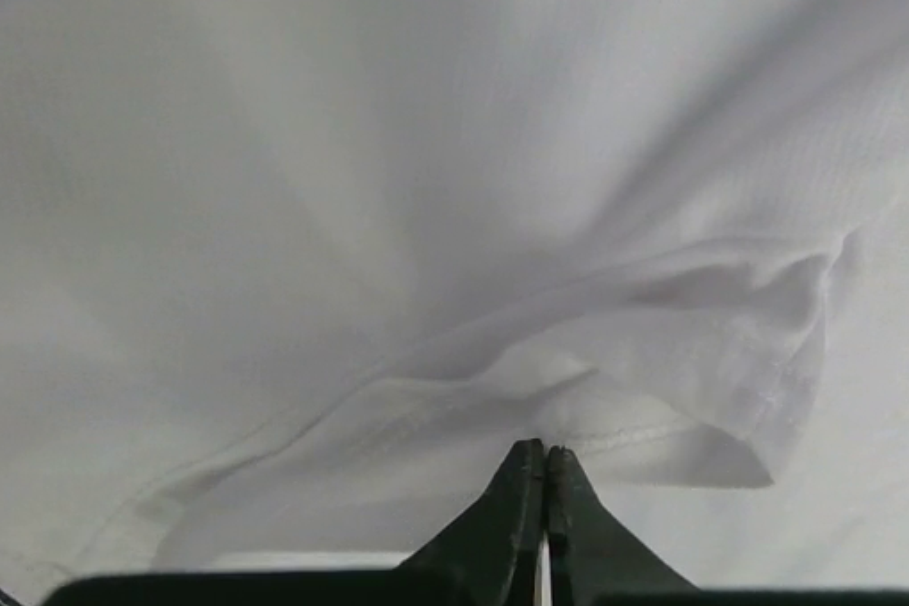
By how much, and which way, is the white cloth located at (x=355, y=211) off to the side of the gripper?
Answer:
3.5 centimeters left
how far forward must the claw go to be level with the white cloth
Answer:
2.1 centimeters
